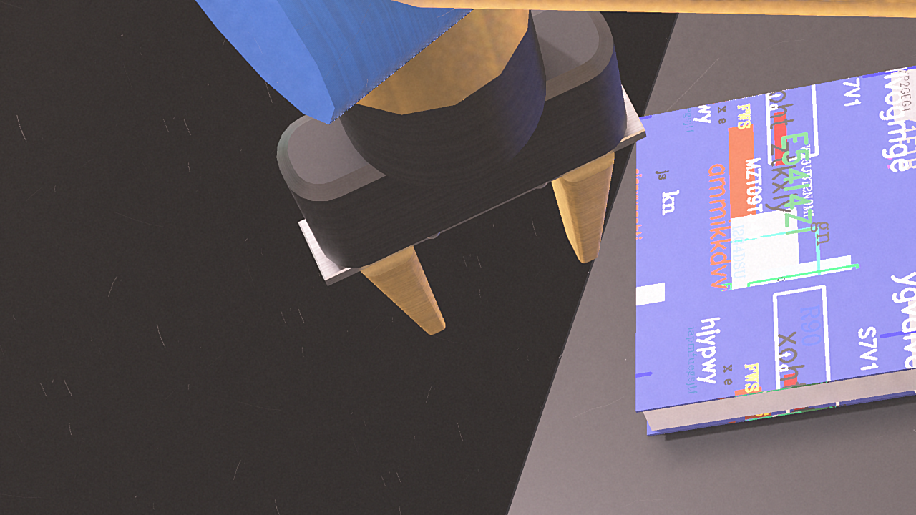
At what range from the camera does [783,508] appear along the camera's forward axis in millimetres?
1010

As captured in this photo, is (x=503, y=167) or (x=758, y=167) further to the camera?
(x=758, y=167)

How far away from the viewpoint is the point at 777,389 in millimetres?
1023

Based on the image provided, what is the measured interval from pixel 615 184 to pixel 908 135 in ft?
3.217

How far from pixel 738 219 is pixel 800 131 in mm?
48

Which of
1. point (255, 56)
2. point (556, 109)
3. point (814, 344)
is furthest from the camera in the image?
point (814, 344)

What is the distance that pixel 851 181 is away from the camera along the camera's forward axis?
3.523ft

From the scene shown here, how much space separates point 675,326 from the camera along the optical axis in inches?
41.62

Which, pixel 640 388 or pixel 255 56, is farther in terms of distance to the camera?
pixel 640 388

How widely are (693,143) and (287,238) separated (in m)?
0.532

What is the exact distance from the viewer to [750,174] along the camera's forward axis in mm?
1093

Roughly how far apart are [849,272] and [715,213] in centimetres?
6.6

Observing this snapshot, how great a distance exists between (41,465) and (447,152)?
0.734 m

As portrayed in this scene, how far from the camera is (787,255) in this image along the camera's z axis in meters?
1.061

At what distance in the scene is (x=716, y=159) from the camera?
1104 millimetres

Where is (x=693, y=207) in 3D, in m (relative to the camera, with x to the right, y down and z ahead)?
(0.094, -0.020, 1.092)

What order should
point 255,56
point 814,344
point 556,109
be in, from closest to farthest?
1. point 255,56
2. point 556,109
3. point 814,344

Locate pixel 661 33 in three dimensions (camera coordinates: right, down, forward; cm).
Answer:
(15.8, -17.3, 212.7)

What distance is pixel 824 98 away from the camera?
1.105m

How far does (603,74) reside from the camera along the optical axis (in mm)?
734

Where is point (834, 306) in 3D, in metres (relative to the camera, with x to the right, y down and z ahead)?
(0.142, 0.019, 1.038)

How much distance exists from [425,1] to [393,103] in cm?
9.6
